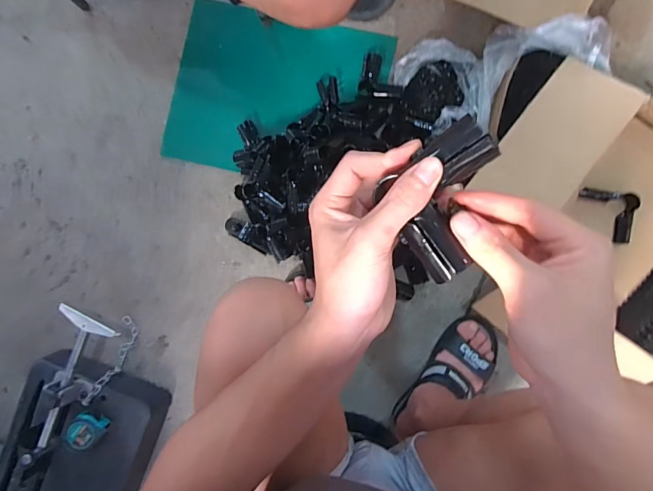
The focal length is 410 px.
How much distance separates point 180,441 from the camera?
0.331m

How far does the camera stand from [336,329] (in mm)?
279

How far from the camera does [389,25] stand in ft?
2.567

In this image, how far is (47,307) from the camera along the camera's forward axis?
0.821 meters

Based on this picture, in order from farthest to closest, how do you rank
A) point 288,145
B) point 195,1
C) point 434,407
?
1. point 195,1
2. point 288,145
3. point 434,407

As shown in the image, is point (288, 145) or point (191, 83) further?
point (191, 83)

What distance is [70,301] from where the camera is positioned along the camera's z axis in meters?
0.809

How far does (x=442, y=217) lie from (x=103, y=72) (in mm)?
824

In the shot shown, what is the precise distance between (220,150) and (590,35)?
2.164 feet

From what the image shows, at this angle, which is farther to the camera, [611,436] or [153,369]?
[153,369]

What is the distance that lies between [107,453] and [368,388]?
0.493 m

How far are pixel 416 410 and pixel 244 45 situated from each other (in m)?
0.740

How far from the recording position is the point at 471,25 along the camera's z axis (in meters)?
0.745

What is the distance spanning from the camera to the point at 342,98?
0.806 meters

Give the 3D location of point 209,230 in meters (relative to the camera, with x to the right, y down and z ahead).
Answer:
(-0.230, -0.029, 0.806)

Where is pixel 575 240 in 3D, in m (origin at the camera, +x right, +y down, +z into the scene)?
(0.149, -0.003, 0.246)

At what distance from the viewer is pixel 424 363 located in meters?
0.779

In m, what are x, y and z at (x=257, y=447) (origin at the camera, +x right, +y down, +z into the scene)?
(-0.053, 0.155, 0.315)

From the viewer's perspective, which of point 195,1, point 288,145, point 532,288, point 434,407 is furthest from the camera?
point 195,1

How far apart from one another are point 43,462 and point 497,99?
39.90 inches

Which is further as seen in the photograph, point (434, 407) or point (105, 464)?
point (105, 464)

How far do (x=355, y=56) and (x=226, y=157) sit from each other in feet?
1.037

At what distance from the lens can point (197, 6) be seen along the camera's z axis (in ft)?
2.620
